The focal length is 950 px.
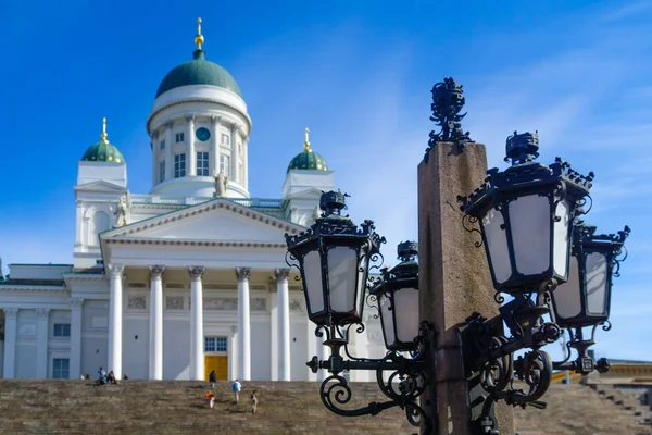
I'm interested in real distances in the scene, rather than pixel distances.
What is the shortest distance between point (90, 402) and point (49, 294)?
2064cm

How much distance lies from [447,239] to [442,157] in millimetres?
583

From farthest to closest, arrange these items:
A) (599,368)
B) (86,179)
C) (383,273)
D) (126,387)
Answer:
1. (86,179)
2. (126,387)
3. (383,273)
4. (599,368)

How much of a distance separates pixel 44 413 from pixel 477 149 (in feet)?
95.0

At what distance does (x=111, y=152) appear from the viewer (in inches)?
2295

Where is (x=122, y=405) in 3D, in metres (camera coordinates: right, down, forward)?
(-7.50, 6.90, 35.00)

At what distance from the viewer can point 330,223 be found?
21.3 feet

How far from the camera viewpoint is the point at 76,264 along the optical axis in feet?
177

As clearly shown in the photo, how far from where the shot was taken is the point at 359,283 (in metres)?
6.44

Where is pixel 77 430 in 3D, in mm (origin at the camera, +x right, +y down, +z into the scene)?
(-7892, 6753, 30219)

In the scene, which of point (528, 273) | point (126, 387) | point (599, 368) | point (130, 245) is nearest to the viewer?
point (528, 273)

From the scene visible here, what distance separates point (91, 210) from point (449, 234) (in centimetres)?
5186

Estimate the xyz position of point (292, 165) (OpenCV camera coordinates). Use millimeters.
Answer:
(-2033, -3166, 58312)

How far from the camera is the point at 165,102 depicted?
61.2 m

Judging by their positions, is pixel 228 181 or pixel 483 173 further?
pixel 228 181

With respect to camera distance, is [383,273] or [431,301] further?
[383,273]

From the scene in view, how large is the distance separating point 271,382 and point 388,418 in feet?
30.0

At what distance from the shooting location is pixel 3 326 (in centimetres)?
5447

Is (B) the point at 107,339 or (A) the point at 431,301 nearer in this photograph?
(A) the point at 431,301

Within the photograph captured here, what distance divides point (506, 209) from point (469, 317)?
928 mm

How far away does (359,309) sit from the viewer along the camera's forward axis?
6441 millimetres

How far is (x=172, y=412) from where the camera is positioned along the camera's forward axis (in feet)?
109

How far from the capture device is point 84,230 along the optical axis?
55.6 meters
